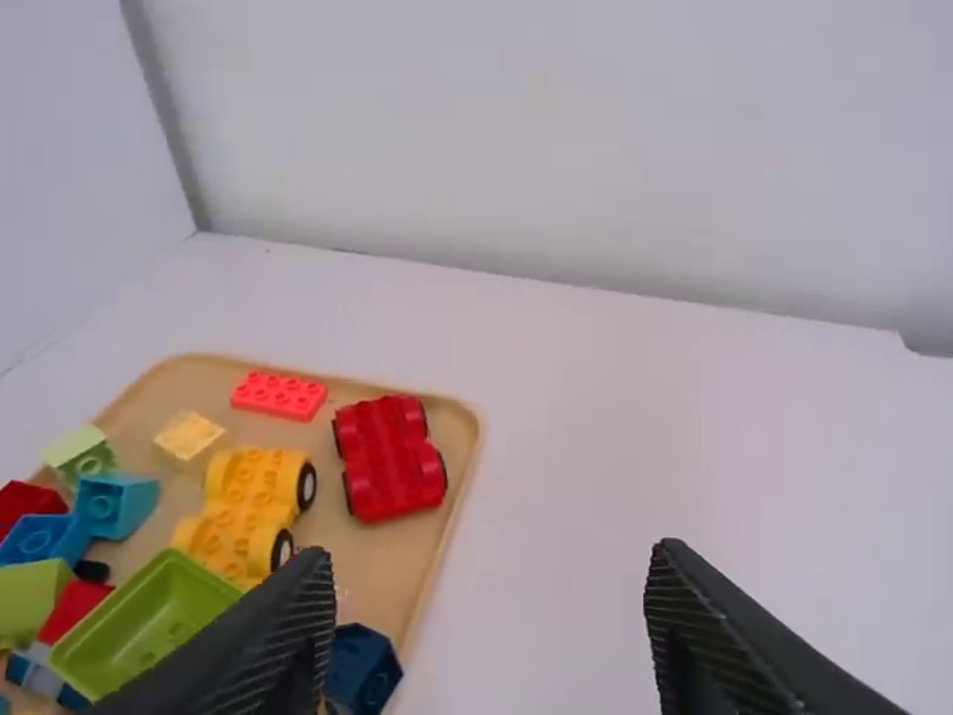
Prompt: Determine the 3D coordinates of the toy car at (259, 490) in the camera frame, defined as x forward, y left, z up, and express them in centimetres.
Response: (34.3, 13.6, -7.6)

